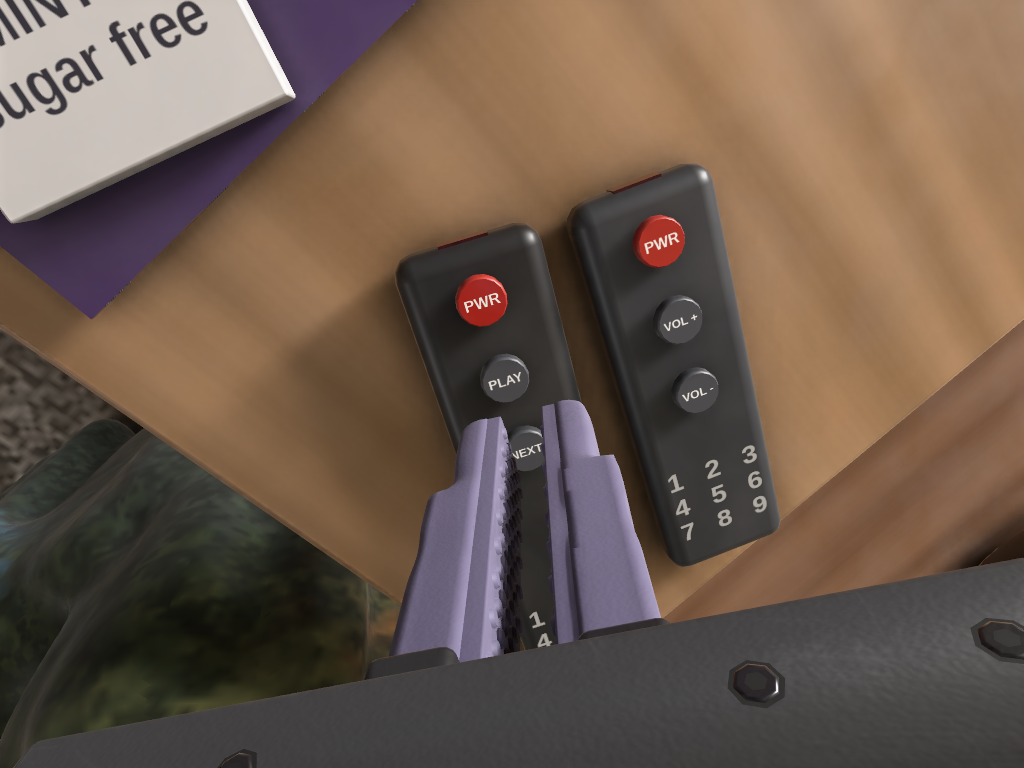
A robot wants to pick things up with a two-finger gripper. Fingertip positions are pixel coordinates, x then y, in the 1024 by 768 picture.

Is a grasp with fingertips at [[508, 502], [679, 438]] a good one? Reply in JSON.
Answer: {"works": false, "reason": "finger_hits_object"}

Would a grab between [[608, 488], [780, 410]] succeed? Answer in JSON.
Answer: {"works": true}

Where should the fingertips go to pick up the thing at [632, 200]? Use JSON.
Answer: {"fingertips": [[588, 413], [764, 345]]}

